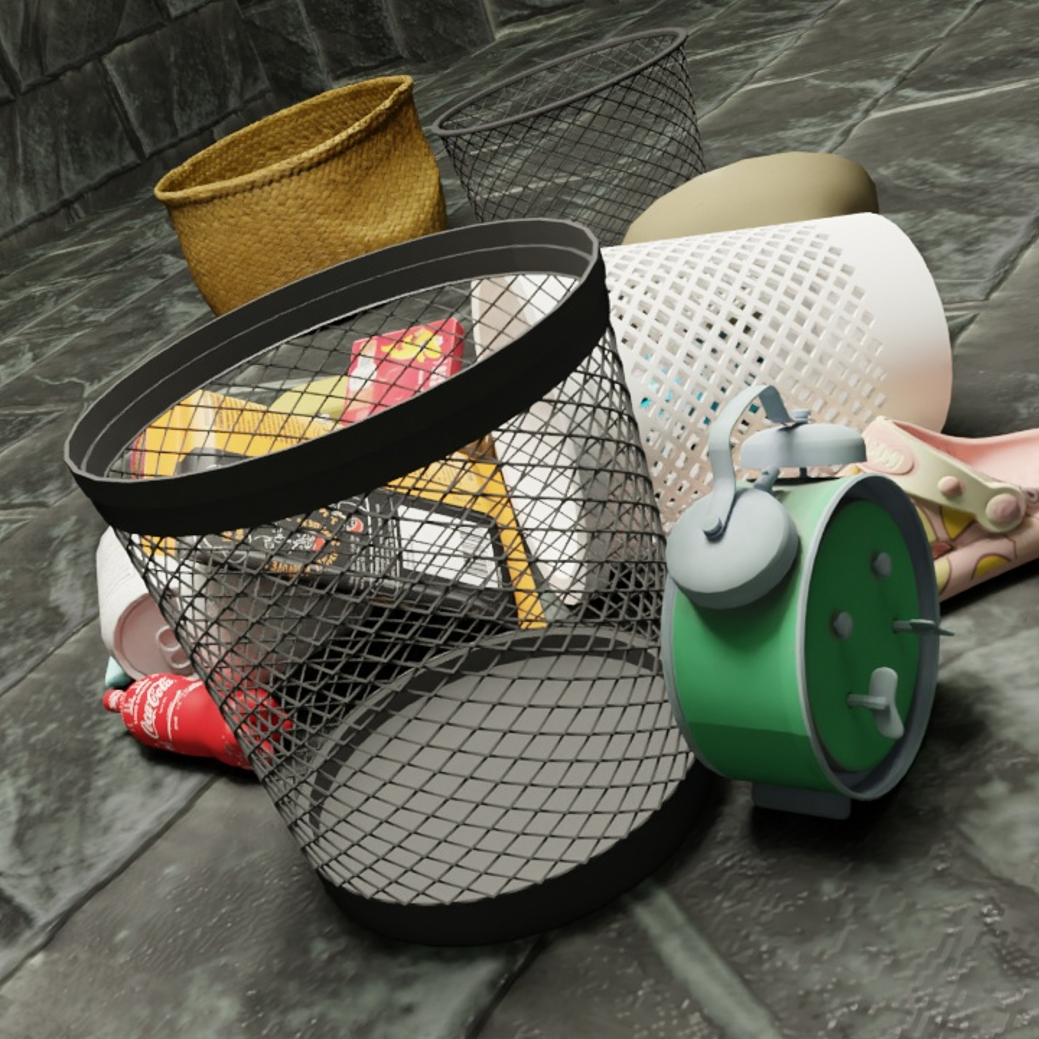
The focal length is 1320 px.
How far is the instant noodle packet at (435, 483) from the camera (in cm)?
73.2
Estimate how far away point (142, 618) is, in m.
0.804
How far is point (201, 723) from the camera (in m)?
0.710
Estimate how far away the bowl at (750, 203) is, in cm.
80.1
